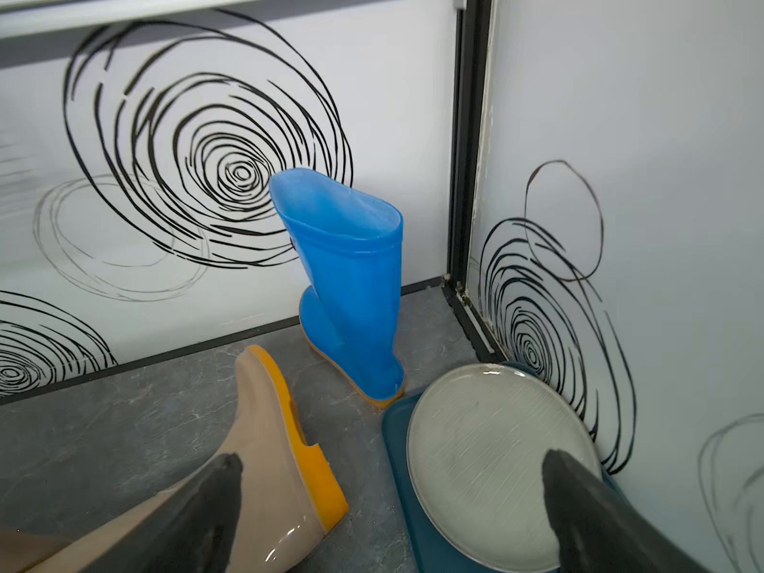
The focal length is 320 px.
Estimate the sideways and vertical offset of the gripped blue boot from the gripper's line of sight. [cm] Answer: 4.2 cm left, then 1.3 cm up.
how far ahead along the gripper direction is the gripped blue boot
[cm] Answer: Approx. 18.8 cm.
